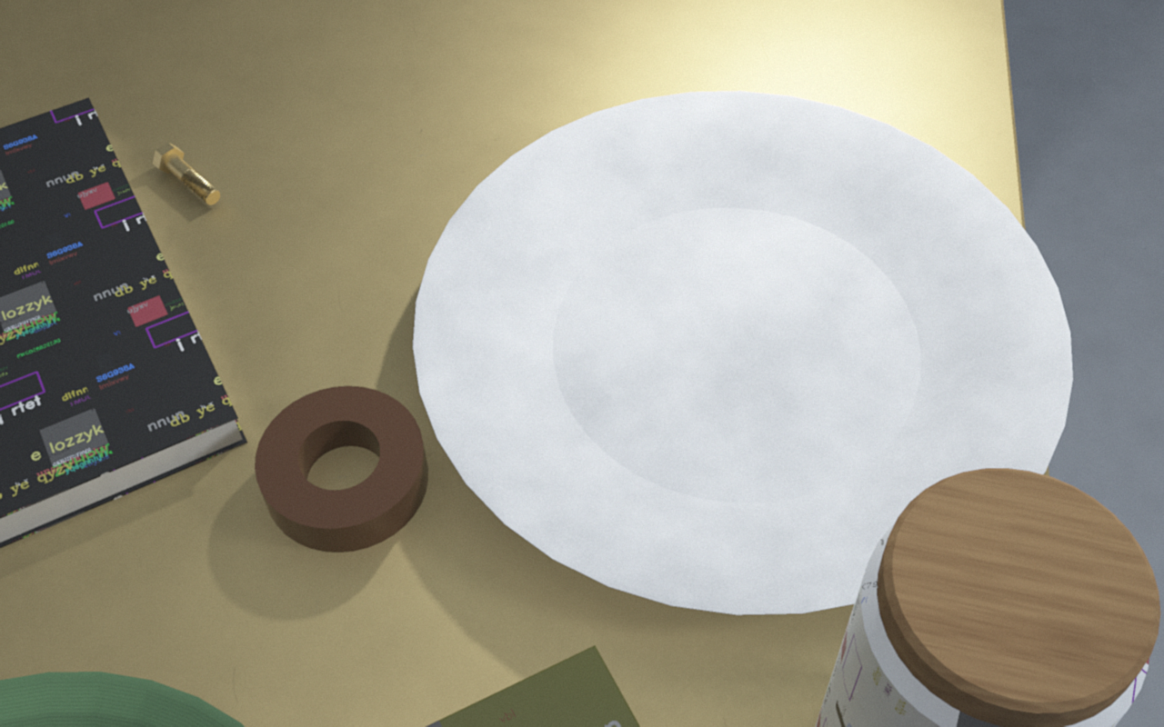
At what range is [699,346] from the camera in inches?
23.16

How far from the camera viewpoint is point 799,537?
0.527 metres

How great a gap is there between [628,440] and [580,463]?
0.077 feet

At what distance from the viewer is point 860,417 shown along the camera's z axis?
566mm

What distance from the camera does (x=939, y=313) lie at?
593mm

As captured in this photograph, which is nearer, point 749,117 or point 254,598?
point 254,598

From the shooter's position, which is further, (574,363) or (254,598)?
(574,363)

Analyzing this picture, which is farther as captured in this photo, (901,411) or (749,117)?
(749,117)

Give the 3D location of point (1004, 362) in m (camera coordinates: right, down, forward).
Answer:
(0.173, -0.001, 0.568)

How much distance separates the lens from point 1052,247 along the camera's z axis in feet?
5.405

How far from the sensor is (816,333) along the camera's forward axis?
0.591 metres

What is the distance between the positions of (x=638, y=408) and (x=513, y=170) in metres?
0.131

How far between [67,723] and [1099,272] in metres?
1.405

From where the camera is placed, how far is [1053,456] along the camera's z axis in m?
1.477

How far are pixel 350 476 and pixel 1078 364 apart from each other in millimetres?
1182

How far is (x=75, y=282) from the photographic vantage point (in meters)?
0.595

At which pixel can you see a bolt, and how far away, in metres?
[184, 172], 0.645 metres

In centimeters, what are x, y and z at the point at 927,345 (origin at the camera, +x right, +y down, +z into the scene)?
(14.6, -0.7, 58.6)
